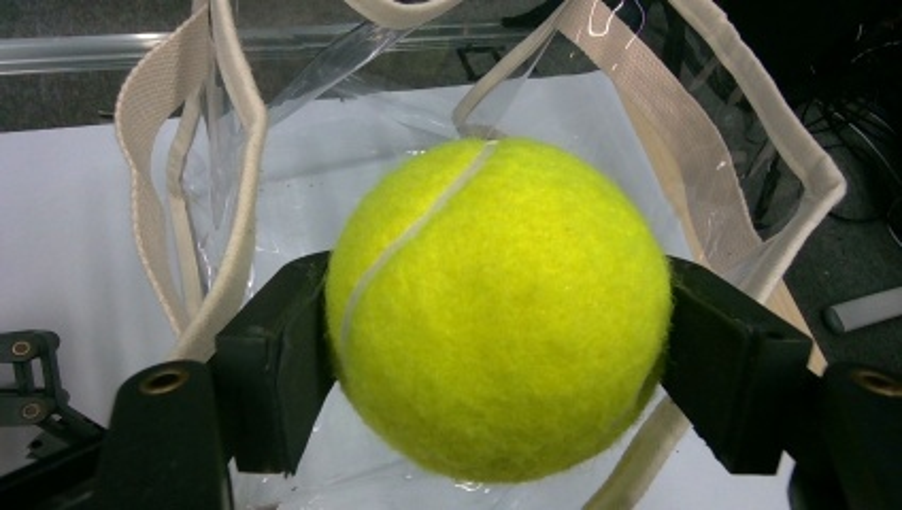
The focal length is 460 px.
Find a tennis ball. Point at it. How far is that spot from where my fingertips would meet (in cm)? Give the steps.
Where the fingertips would meet: pixel (486, 281), depth ~ 11.2 cm
Tennis ball: pixel (500, 309), depth ~ 6.8 cm
Forward = object depth - fingertip depth = 6.8 - 11.2 = -4.4 cm
Right of the fingertips ~ -0.1 cm
Down from the fingertips ~ 0.2 cm
Distance = sqrt(forward**2 + right**2 + down**2) = sqrt((-4.4)**2 + (-0.1)**2 + 0.2**2) = 4.4 cm
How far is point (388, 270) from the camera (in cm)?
7.2
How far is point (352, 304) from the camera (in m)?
0.076
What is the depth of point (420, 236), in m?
0.072
